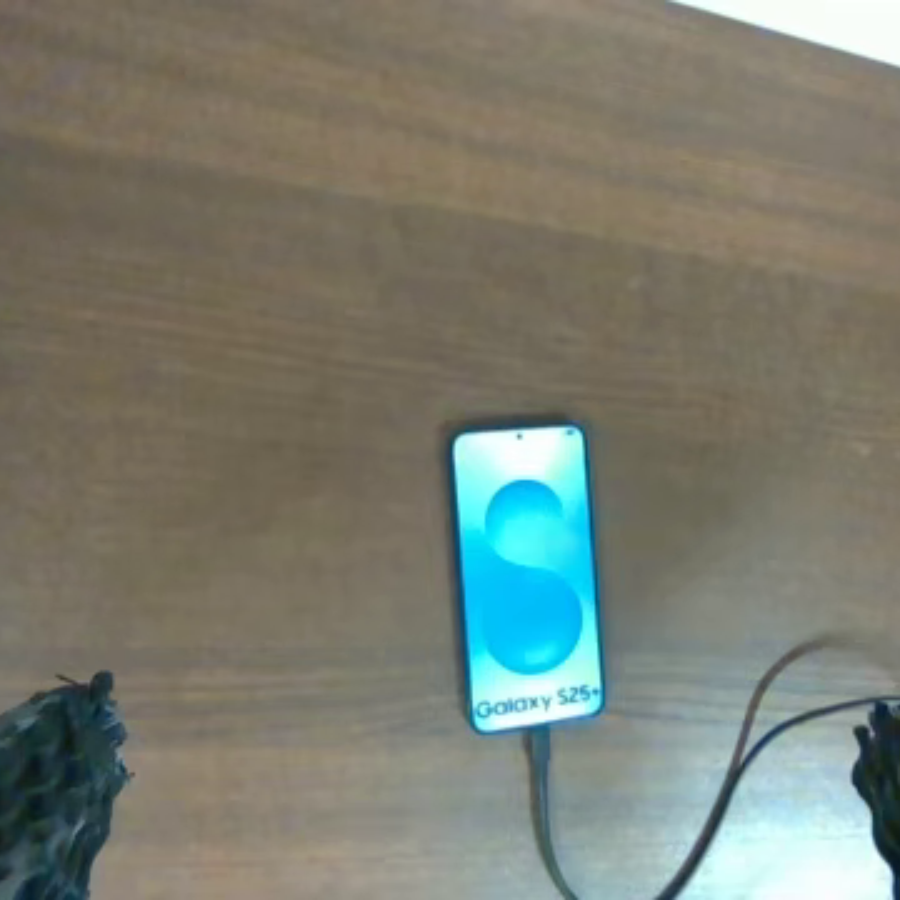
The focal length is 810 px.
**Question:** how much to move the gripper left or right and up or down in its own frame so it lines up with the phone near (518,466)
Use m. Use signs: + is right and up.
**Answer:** (0.006, -0.122)

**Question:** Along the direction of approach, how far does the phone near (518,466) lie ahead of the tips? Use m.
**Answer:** 0.311

